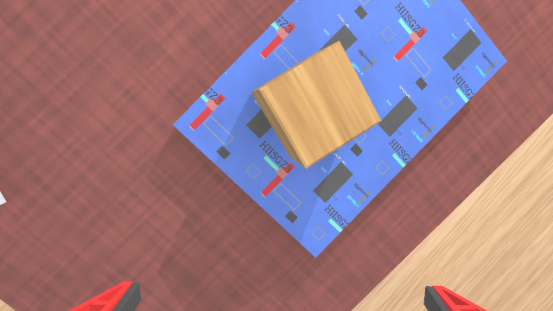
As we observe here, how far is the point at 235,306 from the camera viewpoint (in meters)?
0.299

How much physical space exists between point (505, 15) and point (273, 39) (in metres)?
0.199

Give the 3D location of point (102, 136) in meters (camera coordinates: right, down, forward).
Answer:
(-0.125, -0.013, 0.265)

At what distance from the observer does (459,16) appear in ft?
0.877

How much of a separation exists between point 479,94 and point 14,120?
1.164 ft

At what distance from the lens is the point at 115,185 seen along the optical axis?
271mm

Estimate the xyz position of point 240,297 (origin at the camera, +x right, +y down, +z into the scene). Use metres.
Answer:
(-0.029, 0.115, 0.298)

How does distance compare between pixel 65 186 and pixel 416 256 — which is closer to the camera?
pixel 65 186

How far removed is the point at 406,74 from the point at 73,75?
0.236 metres

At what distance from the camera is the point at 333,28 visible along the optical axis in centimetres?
25.4

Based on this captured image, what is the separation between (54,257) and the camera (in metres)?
0.271

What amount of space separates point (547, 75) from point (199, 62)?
291mm

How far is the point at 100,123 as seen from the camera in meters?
0.264

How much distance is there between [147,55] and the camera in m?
0.262

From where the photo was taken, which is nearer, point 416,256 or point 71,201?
point 71,201

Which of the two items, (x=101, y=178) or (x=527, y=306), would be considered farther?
(x=527, y=306)

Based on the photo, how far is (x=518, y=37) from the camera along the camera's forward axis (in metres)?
0.305
